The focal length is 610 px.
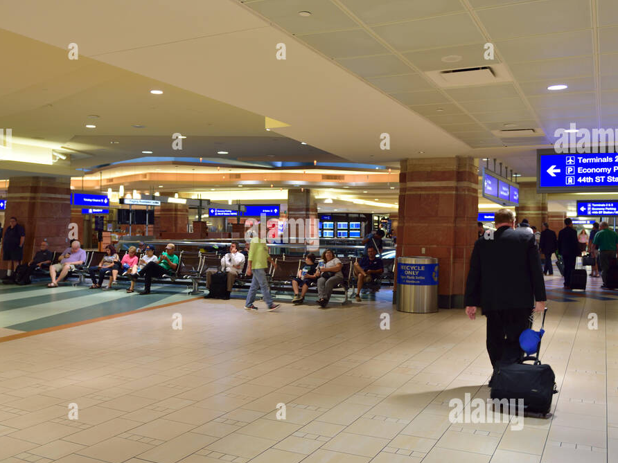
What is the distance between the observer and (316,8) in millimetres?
4704

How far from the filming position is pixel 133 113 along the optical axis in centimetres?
1084

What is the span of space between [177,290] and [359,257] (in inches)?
180

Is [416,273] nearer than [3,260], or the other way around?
[416,273]

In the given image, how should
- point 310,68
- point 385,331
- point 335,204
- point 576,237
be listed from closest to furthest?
point 310,68
point 385,331
point 576,237
point 335,204

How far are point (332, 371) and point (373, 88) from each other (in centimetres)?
327

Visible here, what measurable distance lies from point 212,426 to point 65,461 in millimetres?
1165

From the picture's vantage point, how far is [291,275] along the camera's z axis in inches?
520

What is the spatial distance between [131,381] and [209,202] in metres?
30.1

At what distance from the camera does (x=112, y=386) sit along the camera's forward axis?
583cm

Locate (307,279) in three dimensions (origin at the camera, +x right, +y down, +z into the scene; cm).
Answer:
(-3, 100, 1244)

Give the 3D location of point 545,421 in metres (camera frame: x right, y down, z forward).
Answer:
(1.94, 1.56, 4.98)

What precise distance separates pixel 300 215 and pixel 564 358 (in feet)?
72.8

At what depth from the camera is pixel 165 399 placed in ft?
17.7

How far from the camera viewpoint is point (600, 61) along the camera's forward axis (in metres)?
6.00

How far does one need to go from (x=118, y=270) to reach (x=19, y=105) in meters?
6.02

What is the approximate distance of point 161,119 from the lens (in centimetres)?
1141

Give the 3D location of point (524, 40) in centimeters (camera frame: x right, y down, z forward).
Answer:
(186, -165, 545)

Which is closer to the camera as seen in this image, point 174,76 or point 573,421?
point 573,421

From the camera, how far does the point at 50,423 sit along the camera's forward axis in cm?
463

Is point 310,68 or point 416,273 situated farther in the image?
point 416,273

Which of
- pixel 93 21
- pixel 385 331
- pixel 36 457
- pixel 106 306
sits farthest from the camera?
pixel 106 306

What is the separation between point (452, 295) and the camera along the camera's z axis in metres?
12.7
